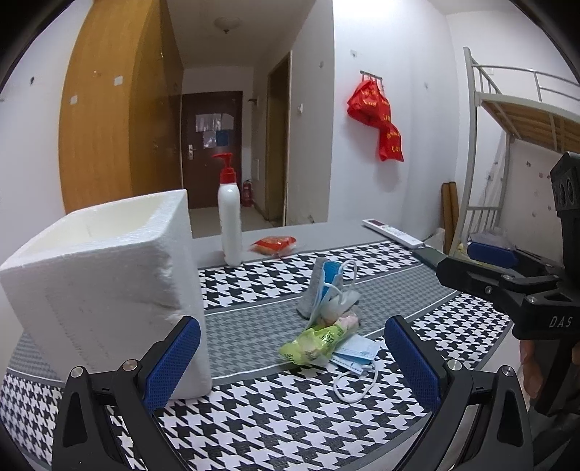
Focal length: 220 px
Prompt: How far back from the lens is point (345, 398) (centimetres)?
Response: 17.3

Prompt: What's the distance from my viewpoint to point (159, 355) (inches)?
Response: 2.8

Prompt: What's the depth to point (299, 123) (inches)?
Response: 66.2

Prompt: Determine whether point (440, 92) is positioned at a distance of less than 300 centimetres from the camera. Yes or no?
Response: yes

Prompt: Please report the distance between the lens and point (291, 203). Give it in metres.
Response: 2.102

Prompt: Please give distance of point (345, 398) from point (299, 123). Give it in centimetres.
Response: 195.7

